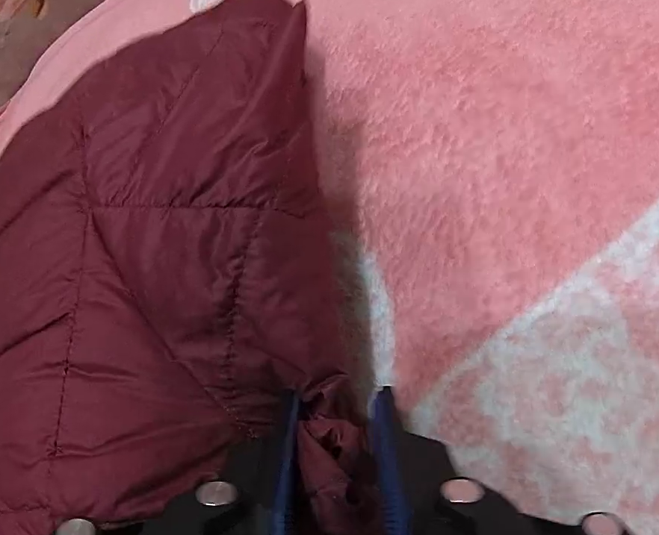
Where in the image do you see the pink blanket, and how far from the camera (in inches)? (Use "absent" if it's out of view.) -> <594, 104>, 5.5 inches
Point to the jacket, then give the depth in inches. (Use "absent" if it's out of view.) -> <138, 268>, 5.0 inches
Can you tell how far the spot at pixel <490, 433> is from the camera? -> 4.4 inches.
